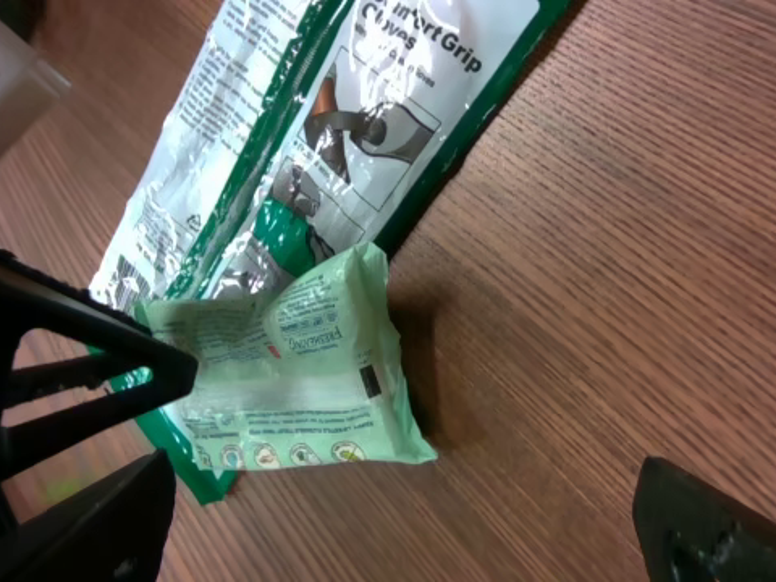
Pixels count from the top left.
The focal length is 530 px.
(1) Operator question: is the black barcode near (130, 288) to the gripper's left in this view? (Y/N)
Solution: Y
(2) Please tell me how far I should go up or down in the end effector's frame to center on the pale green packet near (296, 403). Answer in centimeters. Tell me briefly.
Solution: Go 4.4 centimeters down.
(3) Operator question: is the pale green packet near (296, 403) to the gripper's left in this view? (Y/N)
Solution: Y
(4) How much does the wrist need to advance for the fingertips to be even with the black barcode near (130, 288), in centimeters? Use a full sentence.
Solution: The forward distance from the fingertips along the tool axis to the black barcode near (130, 288) is 17.1 centimeters.
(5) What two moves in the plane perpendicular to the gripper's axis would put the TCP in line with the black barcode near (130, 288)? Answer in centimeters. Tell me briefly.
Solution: Go 14.2 centimeters left and 4.0 centimeters down.
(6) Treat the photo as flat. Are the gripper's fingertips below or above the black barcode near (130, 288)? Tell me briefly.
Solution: In the photo, the gripper's fingertips are below the black barcode near (130, 288).
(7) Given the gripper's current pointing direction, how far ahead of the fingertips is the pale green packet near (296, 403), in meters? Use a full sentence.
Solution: The approach depth from the fingertips to the pale green packet near (296, 403) is about 0.082 meters.
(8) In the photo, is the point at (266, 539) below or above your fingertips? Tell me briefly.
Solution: In the photo, the point at (266, 539) is below the fingertips.
